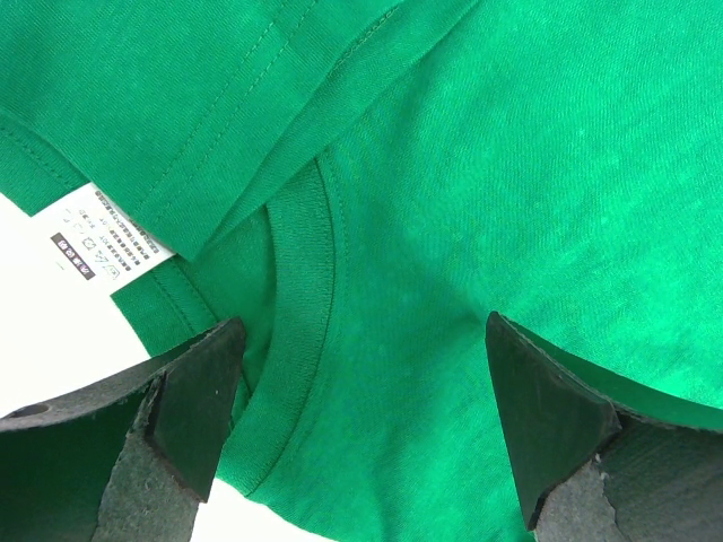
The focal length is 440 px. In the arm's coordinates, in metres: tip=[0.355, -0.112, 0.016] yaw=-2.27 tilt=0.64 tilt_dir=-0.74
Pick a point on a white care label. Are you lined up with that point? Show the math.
White care label: pixel (104, 248)
Spot straight below the gripper: (362, 327)
Offset right in the image ~ -0.083 m
Offset up in the image ~ 0.028 m
Image right, in the arm's axes = (cos(yaw), sin(yaw)) = (cos(-2.27), sin(-2.27)) = (-0.644, -0.765)
Image up, in the arm's axes = (-sin(yaw), cos(yaw)) = (0.765, -0.644)
Move = offset right * image right + offset up * image up = -0.083 * (-0.644, -0.765) + 0.028 * (0.765, -0.644) = (0.075, 0.045) m
Goal = tip + move = (0.355, -0.112) + (0.075, 0.045) = (0.430, -0.067) m
Distance to move = sqrt(0.075**2 + 0.045**2) = 0.087 m
Lined up (within 0.02 m)? 0.087 >= 0.02, so no
